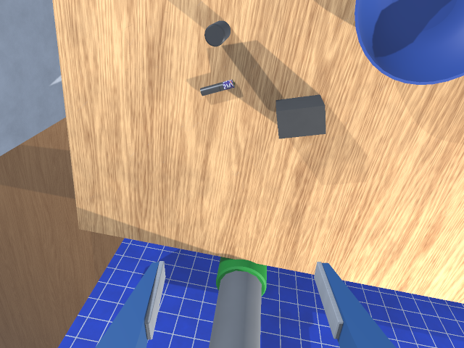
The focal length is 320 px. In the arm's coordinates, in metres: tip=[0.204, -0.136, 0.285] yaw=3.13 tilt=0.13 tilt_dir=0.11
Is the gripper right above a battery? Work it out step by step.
Battery: at (217, 87)
Where the gripper would land: (260, 99)
Error right in the image ≈ -0.054 m
Error up in the image ≈ 0.016 m
Image right, in the arm's axes = (cos(yaw), sin(yaw)) = (cos(3.13), sin(3.13)) = (-1.000, 0.012)
Image up, in the arm's axes = (-sin(yaw), cos(yaw)) = (-0.012, -1.000)
Move = error right × image right + error up × image up = -0.054 × (-1.000, 0.012) + 0.016 × (-0.012, -1.000) = (0.054, -0.017) m
Target = tip + move = (0.204, -0.136) + (0.054, -0.017) = (0.258, -0.153) m
Length of the move = √(0.054² + (-0.017)²) = 0.057 m
Lined up (within 0.02 m)? 0.057 ≥ 0.02, so no
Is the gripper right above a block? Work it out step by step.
Block: at (301, 117)
Where the gripper would land: (260, 99)
Error right in the image ≈ 0.050 m
Error up in the image ≈ -0.003 m
Image right, in the arm's axes = (cos(yaw), sin(yaw)) = (cos(3.13), sin(3.13)) = (-1.000, 0.012)
Image up, in the arm's axes = (-sin(yaw), cos(yaw)) = (-0.012, -1.000)
Move = error right × image right + error up × image up = 0.050 × (-1.000, 0.012) + (-0.003) × (-0.012, -1.000) = (-0.050, 0.004) m
Target = tip + move = (0.204, -0.136) + (-0.050, 0.004) = (0.154, -0.132) m
Length of the move = √((-0.050)² + 0.004²) = 0.050 m
Lined up (within 0.02 m)? 0.050 ≥ 0.02, so no
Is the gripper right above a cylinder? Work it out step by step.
Cylinder: at (217, 33)
Where the gripper would land: (260, 99)
Error right in the image ≈ -0.048 m
Error up in the image ≈ 0.083 m
Image right, in the arm's axes = (cos(yaw), sin(yaw)) = (cos(3.13), sin(3.13)) = (-1.000, 0.012)
Image up, in the arm's axes = (-sin(yaw), cos(yaw)) = (-0.012, -1.000)
Move = error right × image right + error up × image up = -0.048 × (-1.000, 0.012) + 0.083 × (-0.012, -1.000) = (0.047, -0.084) m
Target = tip + move = (0.204, -0.136) + (0.047, -0.084) = (0.251, -0.220) m
Length of the move = √(0.047² + (-0.084)²) = 0.096 m
Lined up (within 0.02 m)? 0.096 ≥ 0.02, so no
